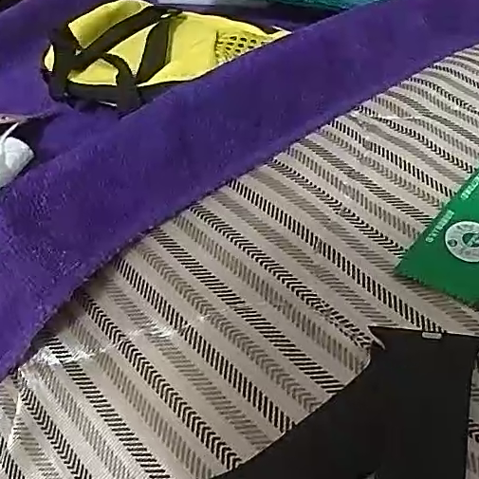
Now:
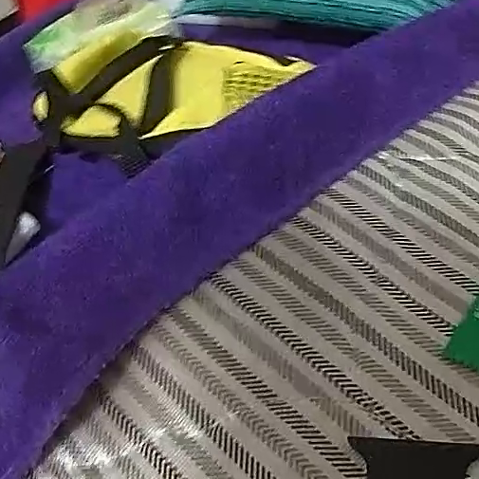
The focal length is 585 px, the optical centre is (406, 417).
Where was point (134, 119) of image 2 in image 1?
[132, 70]
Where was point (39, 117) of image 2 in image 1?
[46, 70]
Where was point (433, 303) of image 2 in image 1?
[390, 232]
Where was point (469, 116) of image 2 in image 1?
[437, 84]
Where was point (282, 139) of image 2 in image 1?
[263, 90]
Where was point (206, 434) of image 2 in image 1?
[179, 334]
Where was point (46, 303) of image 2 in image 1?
[47, 211]
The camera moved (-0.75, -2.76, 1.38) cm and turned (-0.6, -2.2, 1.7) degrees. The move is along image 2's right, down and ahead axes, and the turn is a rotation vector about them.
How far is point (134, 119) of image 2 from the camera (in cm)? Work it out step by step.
Same point in image 1: (132, 70)
Lens distortion: too large to triangulate
Estimated depth ≈ 16.4 cm
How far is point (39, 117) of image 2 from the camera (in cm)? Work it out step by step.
Same point in image 1: (46, 70)
Lens distortion: too large to triangulate
Estimated depth ≈ 16.5 cm
